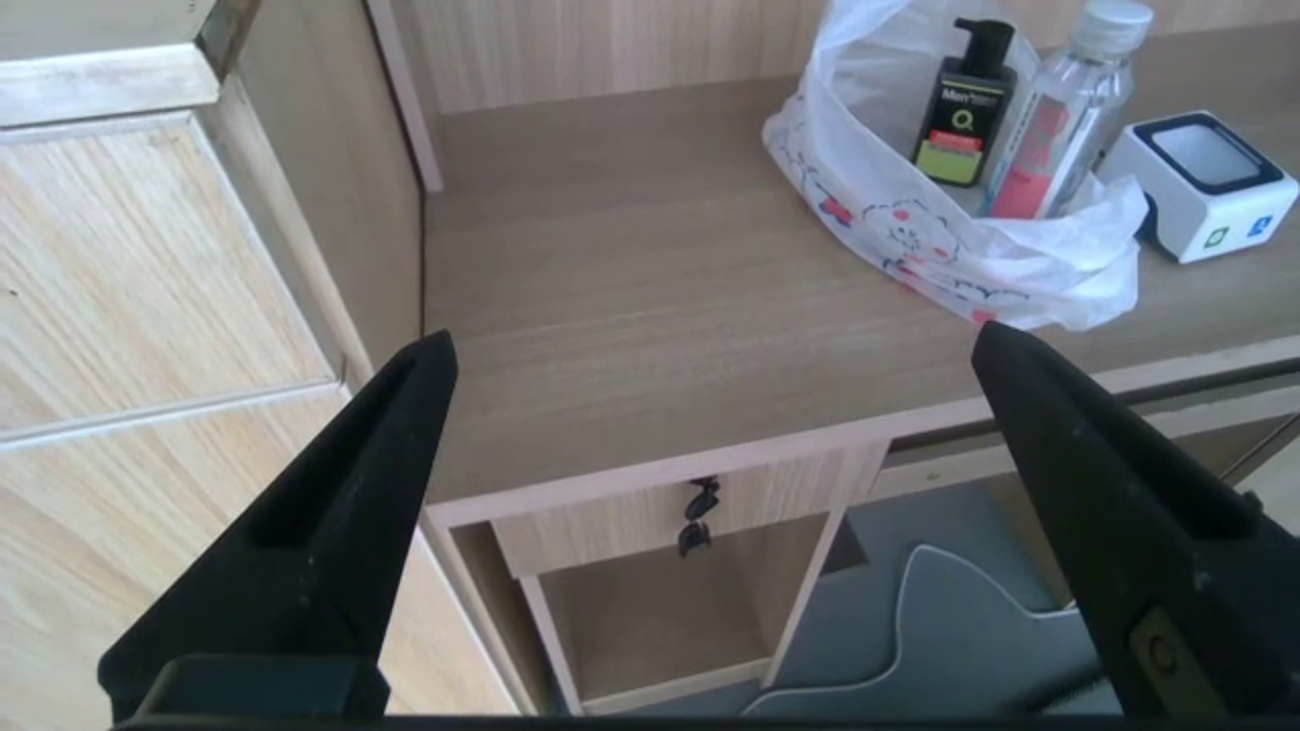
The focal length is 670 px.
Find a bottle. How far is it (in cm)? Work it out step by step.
Position in the image: (1067, 122)
Edges: (1033, 96), (1113, 130)
Size in pixels = √((1113 - 1033)² + (130 - 96)²) = 87 px
Actual size ≈ 5.6 cm
Distance from the camera = focal length × actual size / size in pixels = 670 × 5.6 / 87 = 43.1 cm
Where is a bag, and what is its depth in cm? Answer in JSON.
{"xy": [1022, 273], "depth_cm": 43.1}
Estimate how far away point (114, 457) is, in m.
0.304
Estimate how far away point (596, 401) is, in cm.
43.8
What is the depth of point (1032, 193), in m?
0.452
